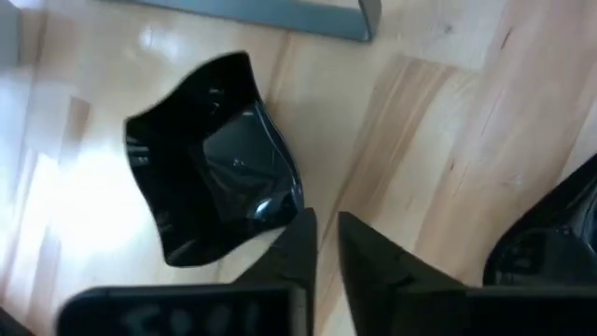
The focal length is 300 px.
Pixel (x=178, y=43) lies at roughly 192 mm from the camera.
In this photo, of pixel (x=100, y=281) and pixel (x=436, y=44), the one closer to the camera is pixel (x=436, y=44).
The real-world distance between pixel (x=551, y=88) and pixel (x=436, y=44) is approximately 51 mm.
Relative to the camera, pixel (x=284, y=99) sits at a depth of 168 mm.
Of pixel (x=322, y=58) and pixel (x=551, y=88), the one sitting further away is pixel (x=322, y=58).
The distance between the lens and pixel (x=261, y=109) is 167 mm.
